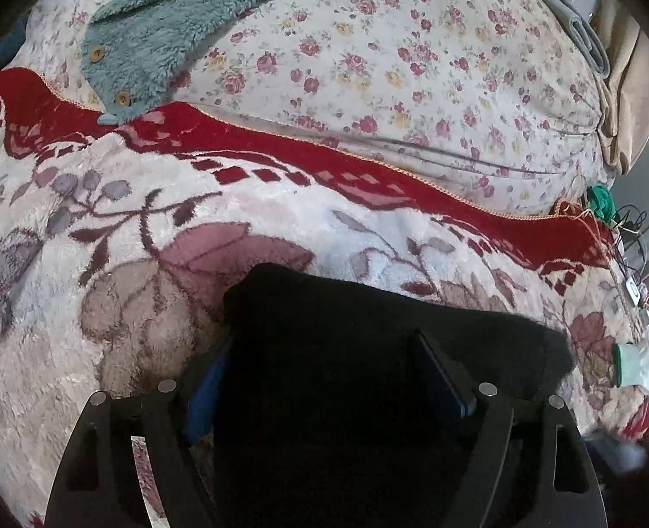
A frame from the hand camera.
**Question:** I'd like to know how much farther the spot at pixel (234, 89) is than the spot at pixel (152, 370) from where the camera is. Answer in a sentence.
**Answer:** The spot at pixel (234, 89) is 17.6 centimetres farther back.

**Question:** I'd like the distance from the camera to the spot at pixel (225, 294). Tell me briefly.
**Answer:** About 13.2 centimetres from the camera.

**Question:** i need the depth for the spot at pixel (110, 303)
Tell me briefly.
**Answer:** 10.3 centimetres from the camera.

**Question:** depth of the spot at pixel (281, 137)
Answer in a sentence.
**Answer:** I'd say 30.4 centimetres.

